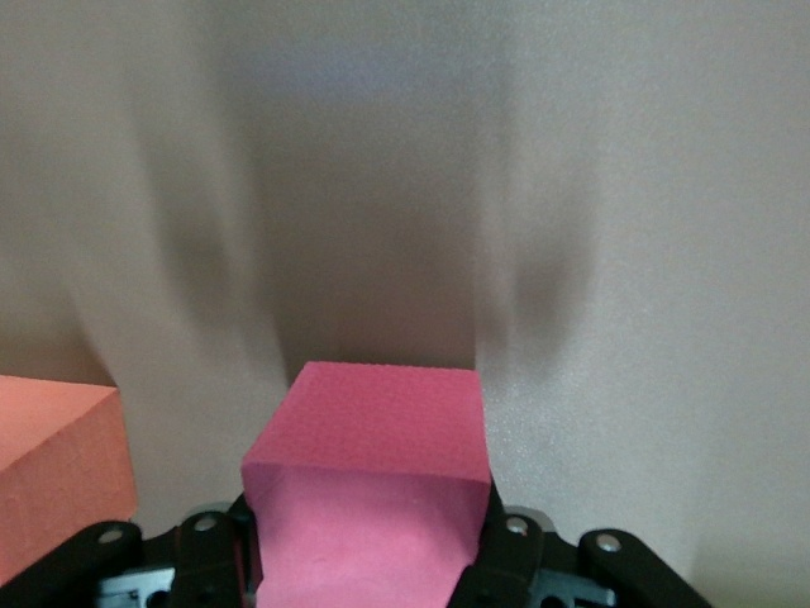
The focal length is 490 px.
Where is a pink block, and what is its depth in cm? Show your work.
Position in the image: (367, 469)
Edge pixels: (244, 485), (489, 485)
Size in pixels = 489 - 244 = 245 px
Real size ≈ 5.8 cm
Distance = focal length * real size / size in pixels = 490 * 5.8 / 245 = 11.6 cm
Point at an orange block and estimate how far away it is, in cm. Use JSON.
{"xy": [66, 468], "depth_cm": 17.1}
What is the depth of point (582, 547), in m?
0.110
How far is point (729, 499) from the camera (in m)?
0.178
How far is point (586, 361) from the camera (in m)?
0.168
